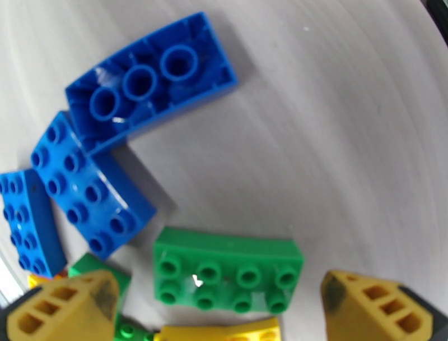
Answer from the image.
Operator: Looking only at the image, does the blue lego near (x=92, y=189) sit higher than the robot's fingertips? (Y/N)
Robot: Y.
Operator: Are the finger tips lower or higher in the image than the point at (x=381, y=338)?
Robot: The finger tips are higher in the image.
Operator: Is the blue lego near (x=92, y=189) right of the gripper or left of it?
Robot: Left, judging by the image.
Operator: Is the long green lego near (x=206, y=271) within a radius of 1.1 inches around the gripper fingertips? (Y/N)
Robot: Y
